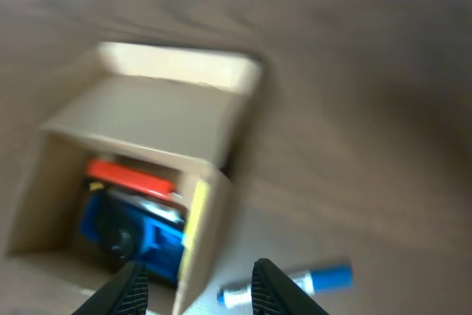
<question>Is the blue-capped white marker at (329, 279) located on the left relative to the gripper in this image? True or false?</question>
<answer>false</answer>
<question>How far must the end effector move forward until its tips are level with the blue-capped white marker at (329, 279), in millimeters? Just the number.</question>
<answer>164</answer>
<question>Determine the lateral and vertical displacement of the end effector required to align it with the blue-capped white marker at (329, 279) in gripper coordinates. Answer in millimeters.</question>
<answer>right by 132 and down by 158</answer>
